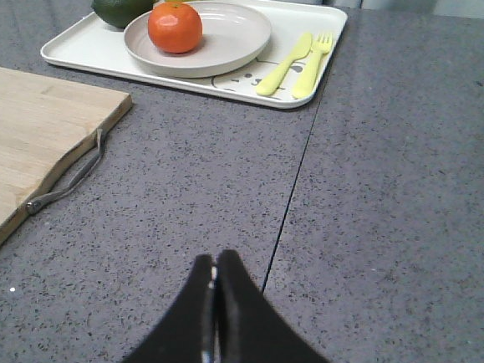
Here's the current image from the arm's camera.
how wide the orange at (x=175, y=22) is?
about 0.068 meters
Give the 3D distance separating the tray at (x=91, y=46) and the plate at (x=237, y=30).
about 0.210 meters
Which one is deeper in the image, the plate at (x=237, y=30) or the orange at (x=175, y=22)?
the plate
